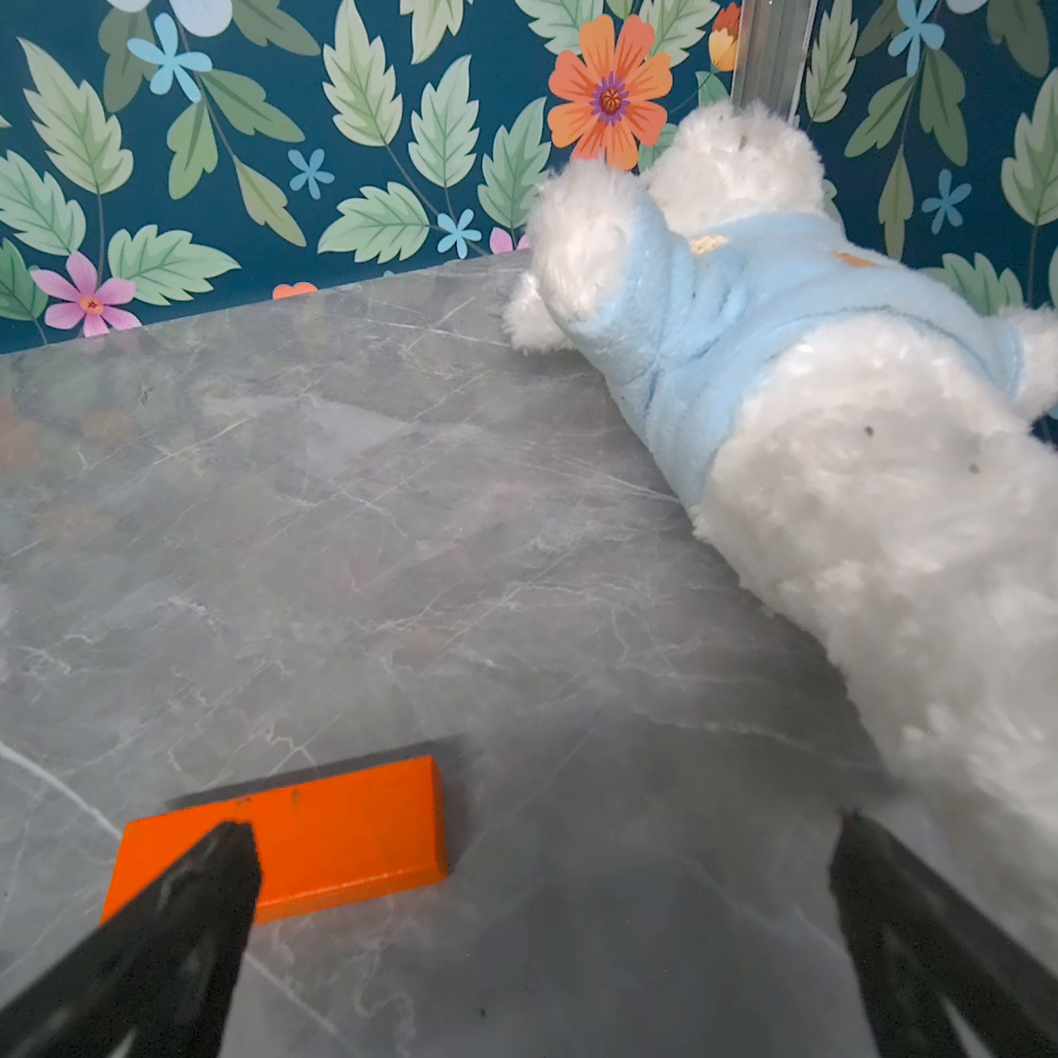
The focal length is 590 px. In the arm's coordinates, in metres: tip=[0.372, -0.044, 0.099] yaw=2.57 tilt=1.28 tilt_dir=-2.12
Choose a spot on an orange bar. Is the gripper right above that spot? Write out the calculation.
Orange bar: pixel (351, 843)
Where the gripper would land: (555, 982)
Error right in the image ≈ -0.054 m
Error up in the image ≈ 0.027 m
Image right, in the arm's axes = (cos(yaw), sin(yaw)) = (cos(2.57), sin(2.57)) = (-0.841, 0.541)
Image up, in the arm's axes = (-sin(yaw), cos(yaw)) = (-0.541, -0.841)
Move = error right × image right + error up × image up = -0.054 × (-0.841, 0.541) + 0.027 × (-0.541, -0.841) = (0.031, -0.052) m
Goal = tip + move = (0.372, -0.044) + (0.031, -0.052) = (0.403, -0.096) m
Length of the move = √(0.031² + (-0.052)²) = 0.061 m
Lined up (within 0.02 m)? 0.061 ≥ 0.02, so no
